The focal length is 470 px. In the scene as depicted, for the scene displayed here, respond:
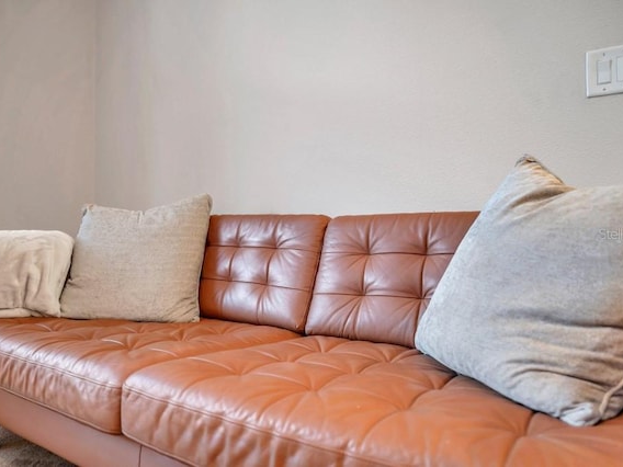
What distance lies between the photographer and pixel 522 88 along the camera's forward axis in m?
1.39

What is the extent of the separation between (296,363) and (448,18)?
3.94 feet

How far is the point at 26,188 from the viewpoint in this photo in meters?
2.49

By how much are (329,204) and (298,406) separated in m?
1.11

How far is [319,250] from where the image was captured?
5.11 ft

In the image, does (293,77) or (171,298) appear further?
(293,77)

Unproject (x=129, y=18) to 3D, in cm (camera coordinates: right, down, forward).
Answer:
(-100, -119, 257)

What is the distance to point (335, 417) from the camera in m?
0.73

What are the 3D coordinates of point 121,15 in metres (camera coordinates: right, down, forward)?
(-1.07, -1.22, 2.63)

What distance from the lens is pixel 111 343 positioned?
1.23 meters

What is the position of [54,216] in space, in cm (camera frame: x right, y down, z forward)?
(-144, -9, 261)

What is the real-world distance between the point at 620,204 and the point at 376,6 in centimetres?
121

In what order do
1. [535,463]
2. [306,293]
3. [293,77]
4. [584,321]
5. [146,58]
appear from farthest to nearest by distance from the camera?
[146,58] > [293,77] > [306,293] > [584,321] > [535,463]

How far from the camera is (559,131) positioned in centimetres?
134

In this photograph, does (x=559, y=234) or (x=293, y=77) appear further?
(x=293, y=77)

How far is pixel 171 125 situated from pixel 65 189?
81cm

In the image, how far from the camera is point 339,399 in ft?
2.59

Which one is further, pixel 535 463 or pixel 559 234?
pixel 559 234

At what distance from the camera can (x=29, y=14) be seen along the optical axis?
2480mm

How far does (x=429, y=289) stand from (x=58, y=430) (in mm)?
1010

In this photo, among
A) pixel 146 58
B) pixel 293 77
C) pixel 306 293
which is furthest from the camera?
pixel 146 58

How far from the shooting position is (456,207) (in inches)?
59.5

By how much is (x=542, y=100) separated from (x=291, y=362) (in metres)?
1.03
